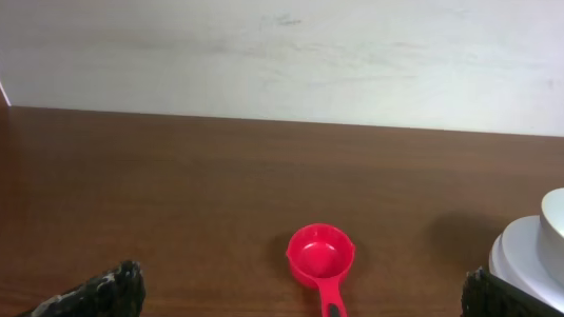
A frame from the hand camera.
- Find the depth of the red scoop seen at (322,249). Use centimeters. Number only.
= 32
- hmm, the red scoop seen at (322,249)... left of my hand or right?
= right
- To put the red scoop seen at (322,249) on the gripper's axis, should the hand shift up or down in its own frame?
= down
